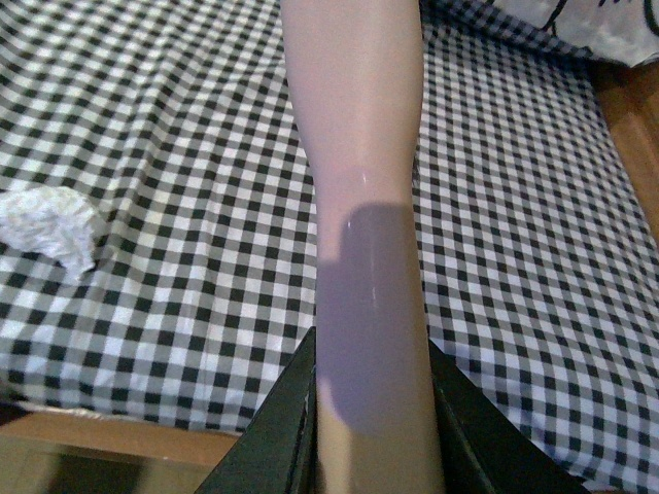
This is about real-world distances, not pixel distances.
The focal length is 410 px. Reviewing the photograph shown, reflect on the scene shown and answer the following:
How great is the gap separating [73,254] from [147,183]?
0.081m

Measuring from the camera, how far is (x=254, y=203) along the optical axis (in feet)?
1.141

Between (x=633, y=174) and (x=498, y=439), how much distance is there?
0.631 meters

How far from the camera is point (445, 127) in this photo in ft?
1.544

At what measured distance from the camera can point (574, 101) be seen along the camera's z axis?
0.592 meters

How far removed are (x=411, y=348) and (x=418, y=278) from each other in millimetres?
16

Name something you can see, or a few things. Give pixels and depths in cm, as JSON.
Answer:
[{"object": "pink brush handle", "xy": [360, 154], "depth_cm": 9.5}]

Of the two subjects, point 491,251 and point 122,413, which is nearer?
point 122,413

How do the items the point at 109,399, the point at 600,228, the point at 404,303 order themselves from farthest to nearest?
the point at 600,228, the point at 109,399, the point at 404,303

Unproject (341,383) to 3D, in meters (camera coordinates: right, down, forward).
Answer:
(0.002, 0.025, 0.076)

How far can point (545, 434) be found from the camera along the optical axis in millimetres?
303

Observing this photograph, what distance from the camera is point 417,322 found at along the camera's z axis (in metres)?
0.082

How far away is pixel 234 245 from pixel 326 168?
236 millimetres

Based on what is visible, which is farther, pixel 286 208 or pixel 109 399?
pixel 286 208

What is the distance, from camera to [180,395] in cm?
27.5

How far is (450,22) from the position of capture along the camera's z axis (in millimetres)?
591

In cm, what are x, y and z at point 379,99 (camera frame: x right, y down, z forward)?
(1.2, -3.7, 10.0)

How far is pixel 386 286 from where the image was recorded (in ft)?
0.270
